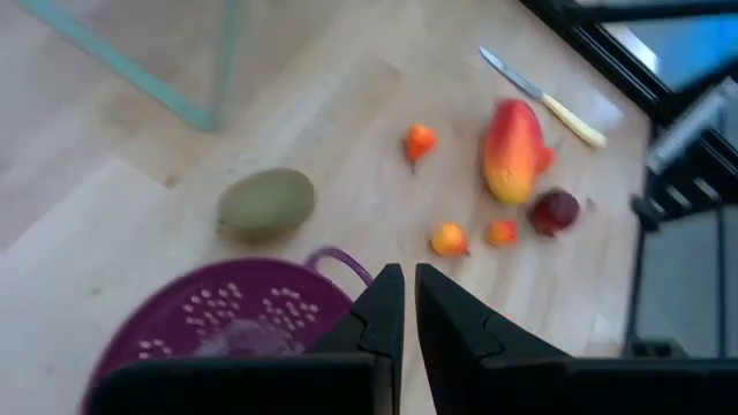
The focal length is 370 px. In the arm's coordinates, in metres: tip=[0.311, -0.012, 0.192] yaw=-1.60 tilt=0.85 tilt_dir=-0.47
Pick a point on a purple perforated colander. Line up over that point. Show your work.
Purple perforated colander: pixel (270, 294)
Where the gripper would land: (274, 329)
Offset right in the picture: about -0.009 m
Offset up in the picture: about 0.022 m
Picture right, in the arm's axes = (cos(yaw), sin(yaw)) = (cos(-1.60), sin(-1.60)) = (-0.029, -1.000)
Picture up, in the arm's axes = (-sin(yaw), cos(yaw)) = (1.000, -0.029)
Move = offset right * picture right + offset up * picture up = -0.009 * (-0.029, -1.000) + 0.022 * (1.000, -0.029) = (0.022, 0.008) m
Goal = tip + move = (0.311, -0.012) + (0.022, 0.008) = (0.333, -0.004) m
Length of the move = sqrt(0.022^2 + 0.008^2) = 0.023 m
Already lined up (within 0.02 m)? 0.023 >= 0.02, so no
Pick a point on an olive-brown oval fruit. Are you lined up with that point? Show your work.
Olive-brown oval fruit: pixel (268, 203)
Where the gripper would land: (274, 329)
Offset right in the picture: about -0.018 m
Offset up in the picture: about 0.081 m
Picture right, in the arm's axes = (cos(yaw), sin(yaw)) = (cos(-1.60), sin(-1.60)) = (-0.029, -1.000)
Picture up, in the arm's axes = (-sin(yaw), cos(yaw)) = (1.000, -0.029)
Move = offset right * picture right + offset up * picture up = -0.018 * (-0.029, -1.000) + 0.081 * (1.000, -0.029) = (0.082, 0.016) m
Goal = tip + move = (0.311, -0.012) + (0.082, 0.016) = (0.393, 0.004) m
Length of the move = sqrt(0.082^2 + 0.016^2) = 0.084 m
Lined up (within 0.02 m)? 0.084 >= 0.02, so no
